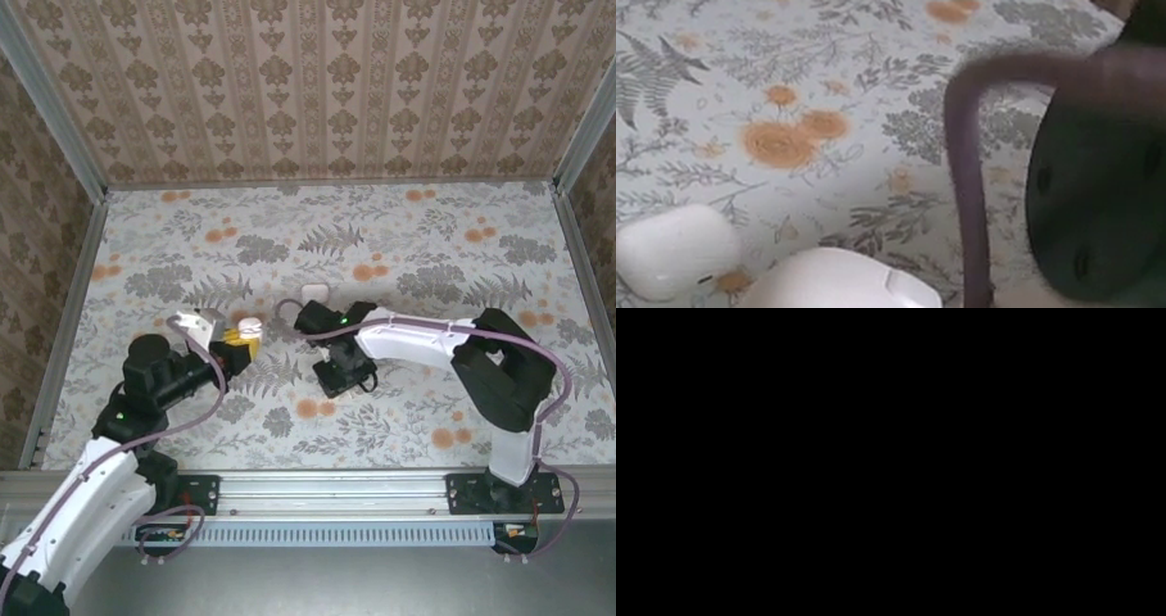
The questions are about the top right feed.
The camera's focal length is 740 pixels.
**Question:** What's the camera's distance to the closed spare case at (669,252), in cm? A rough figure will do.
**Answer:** About 34 cm.

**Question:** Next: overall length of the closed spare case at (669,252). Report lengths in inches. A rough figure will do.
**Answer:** About 2 in.

